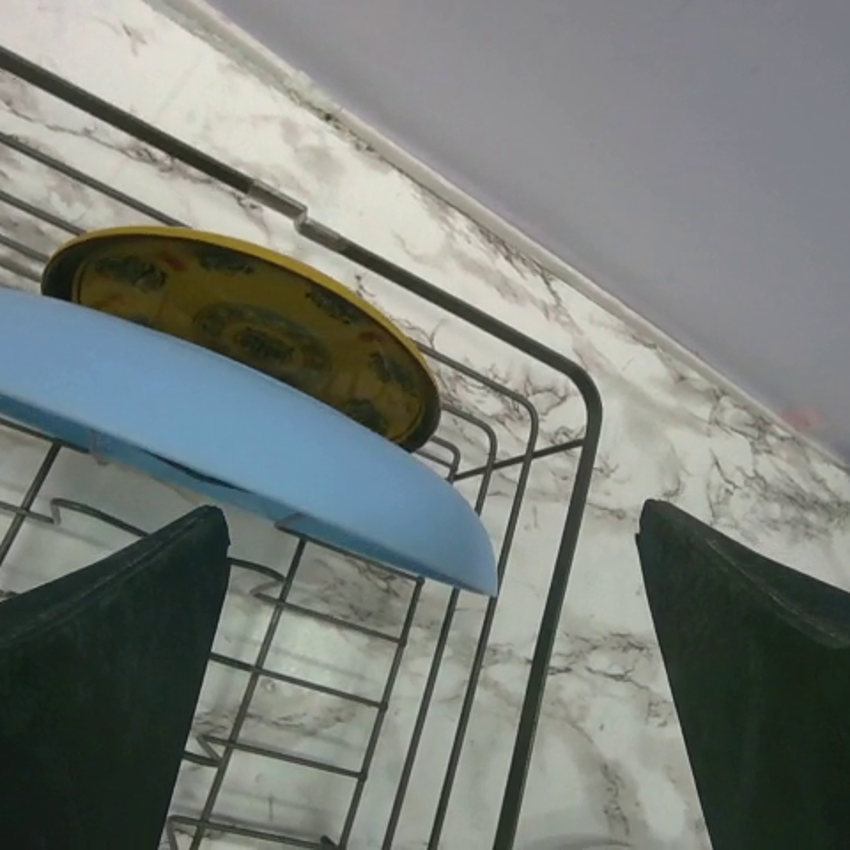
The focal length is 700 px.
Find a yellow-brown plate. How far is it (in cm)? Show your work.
Pixel: (239, 300)
Edges: (77, 237), (437, 391)
Span in pixels = sqrt((437 - 77)^2 + (391 - 237)^2) = 392 px
Actual span ≈ 12.4 cm
Depth = focal length * actual span / span in pixels = 700 * 12.4 / 392 = 22.1 cm
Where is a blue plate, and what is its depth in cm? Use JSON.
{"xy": [162, 406], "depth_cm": 13.4}
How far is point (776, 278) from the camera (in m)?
0.420
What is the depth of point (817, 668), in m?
0.077
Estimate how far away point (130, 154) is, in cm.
34.3
